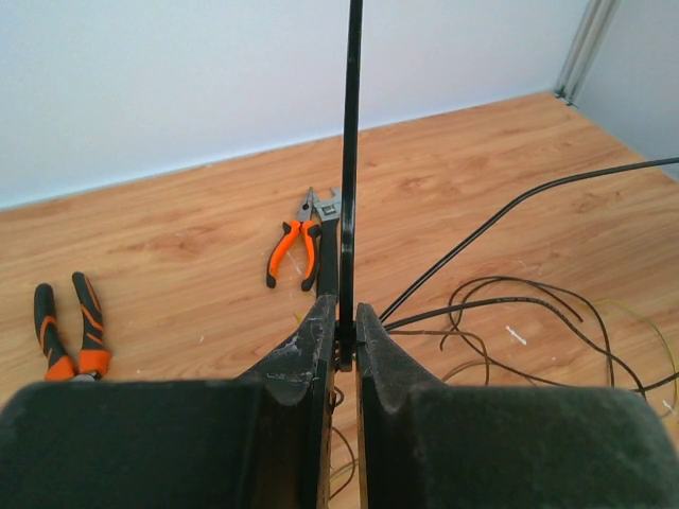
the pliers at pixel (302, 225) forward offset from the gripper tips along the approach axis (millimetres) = 271
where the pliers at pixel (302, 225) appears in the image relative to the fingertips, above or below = above
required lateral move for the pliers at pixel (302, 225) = left
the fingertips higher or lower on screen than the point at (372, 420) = higher
